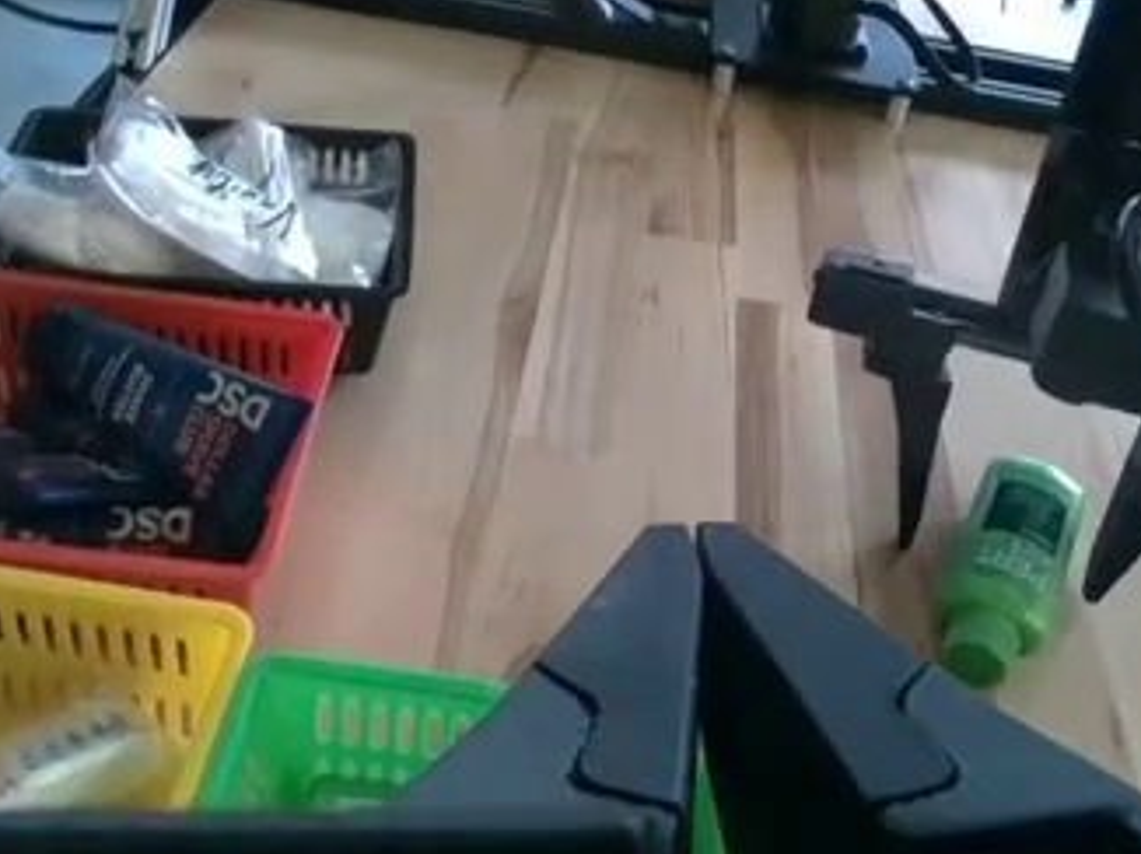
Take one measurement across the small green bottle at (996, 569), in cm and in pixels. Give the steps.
Real size ≈ 3.9 cm
Edge pixels: (952, 552), (1063, 596)
Size in the image = sqrt((1063 - 952)^2 + (596 - 552)^2) = 119 px
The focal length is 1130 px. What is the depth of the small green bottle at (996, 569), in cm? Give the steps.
Distance from the camera = focal length * real size / size in the image = 1130 * 3.9 / 119 = 37.0 cm
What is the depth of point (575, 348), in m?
0.474
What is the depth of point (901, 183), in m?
0.614
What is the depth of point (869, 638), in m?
0.078
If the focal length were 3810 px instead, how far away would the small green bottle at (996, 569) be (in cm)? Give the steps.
Distance from the camera = focal length * real size / size in the image = 3810 * 3.9 / 119 = 124.9 cm
